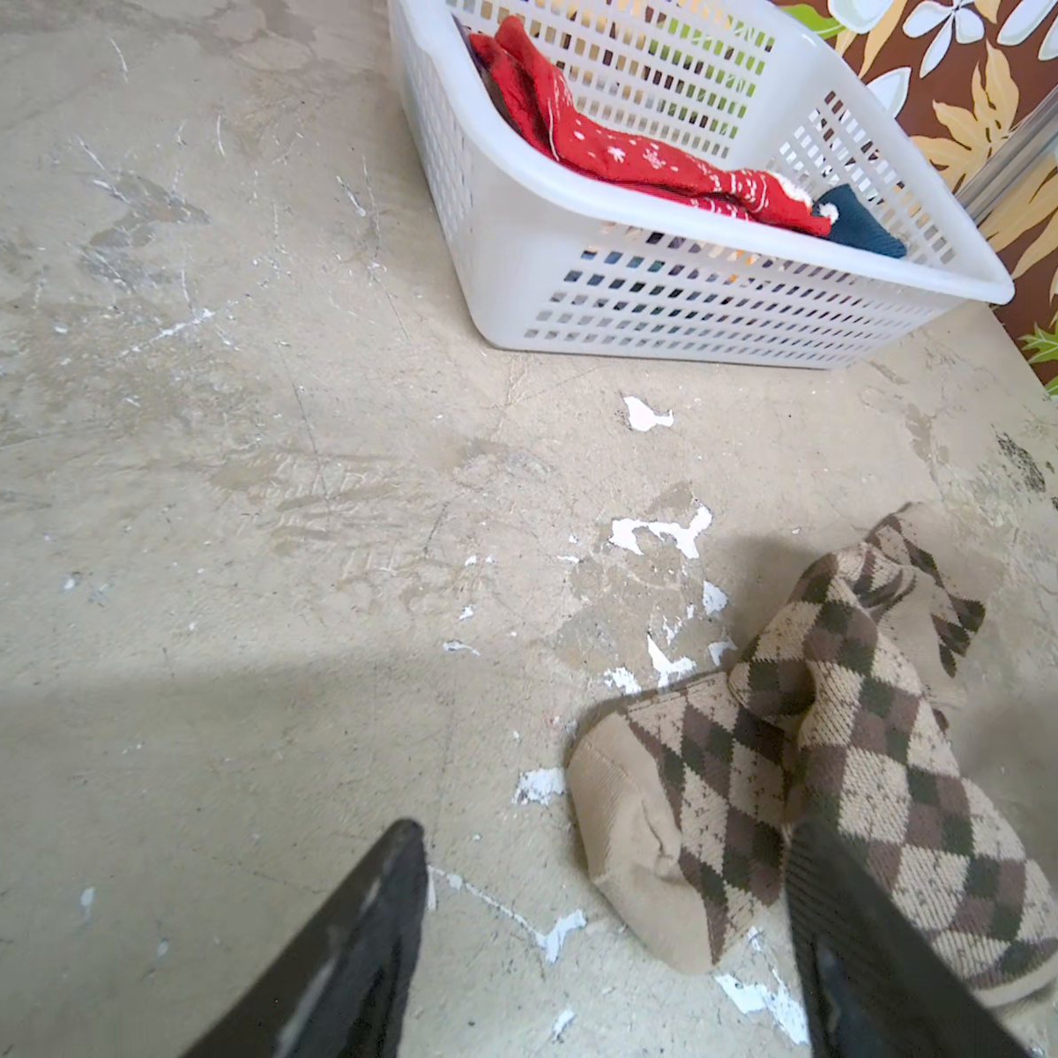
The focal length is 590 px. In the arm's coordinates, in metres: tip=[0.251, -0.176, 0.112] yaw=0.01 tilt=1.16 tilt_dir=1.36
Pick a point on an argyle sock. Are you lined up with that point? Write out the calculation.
Argyle sock: at (819, 714)
Going straight down, the gripper lands at: (454, 912)
Error right in the image ≈ 0.107 m
Error up in the image ≈ 0.055 m
Image right, in the arm's axes = (cos(yaw), sin(yaw)) = (cos(0.01), sin(0.01)) = (1.000, 0.010)
Image up, in the arm's axes = (-sin(yaw), cos(yaw)) = (-0.010, 1.000)
Move = error right * image right + error up * image up = 0.107 * (1.000, 0.010) + 0.055 * (-0.010, 1.000) = (0.106, 0.056) m
Goal = tip + move = (0.251, -0.176) + (0.106, 0.056) = (0.357, -0.120) m
Length of the move = sqrt(0.106^2 + 0.056^2) = 0.120 m
Lined up (within 0.02 m)? 0.120 >= 0.02, so no
